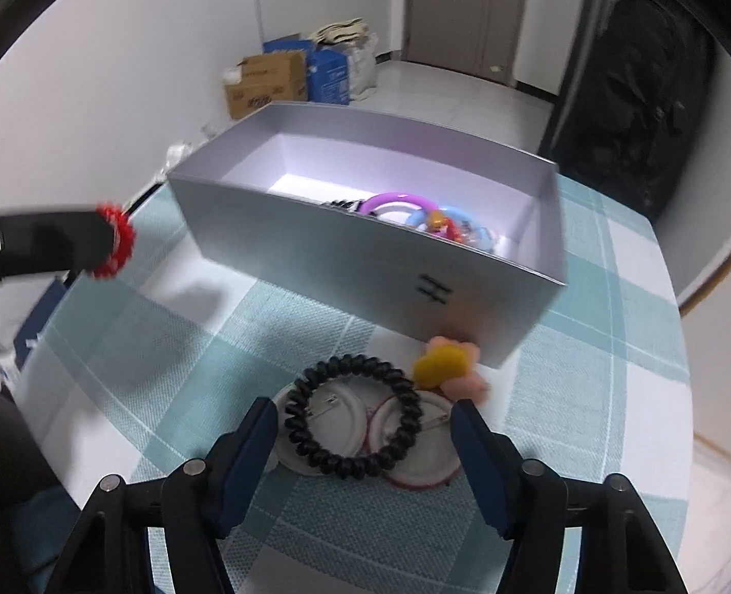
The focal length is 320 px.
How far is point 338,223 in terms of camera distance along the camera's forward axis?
0.357 ft

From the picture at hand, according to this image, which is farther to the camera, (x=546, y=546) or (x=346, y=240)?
(x=346, y=240)

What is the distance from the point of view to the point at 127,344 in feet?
0.46

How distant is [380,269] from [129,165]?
1067 mm

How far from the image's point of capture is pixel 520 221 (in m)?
0.17

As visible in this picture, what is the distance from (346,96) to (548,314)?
1.44 meters

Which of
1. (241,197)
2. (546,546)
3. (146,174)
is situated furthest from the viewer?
(146,174)

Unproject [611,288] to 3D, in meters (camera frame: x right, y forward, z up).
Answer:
(0.167, 0.167, 0.010)

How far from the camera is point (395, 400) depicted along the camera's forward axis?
122mm

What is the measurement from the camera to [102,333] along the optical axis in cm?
14.2

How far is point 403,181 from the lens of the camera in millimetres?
191

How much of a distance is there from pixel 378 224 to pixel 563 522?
0.10 m

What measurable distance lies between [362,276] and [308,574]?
122 mm

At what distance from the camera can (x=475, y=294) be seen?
0.11m

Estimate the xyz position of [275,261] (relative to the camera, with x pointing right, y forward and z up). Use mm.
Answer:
(-43, 146, 17)

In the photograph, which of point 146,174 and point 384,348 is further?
point 146,174

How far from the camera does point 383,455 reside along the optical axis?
104 millimetres

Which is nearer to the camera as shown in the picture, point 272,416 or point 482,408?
point 272,416

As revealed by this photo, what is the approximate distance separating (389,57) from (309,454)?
104.42 inches

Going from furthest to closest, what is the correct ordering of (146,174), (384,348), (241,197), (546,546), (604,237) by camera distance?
(146,174) > (604,237) > (384,348) > (241,197) > (546,546)

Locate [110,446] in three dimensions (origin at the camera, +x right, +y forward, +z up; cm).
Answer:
(-12.8, 10.5, -7.1)

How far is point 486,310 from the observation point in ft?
0.36

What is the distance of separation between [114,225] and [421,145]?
15.9 centimetres
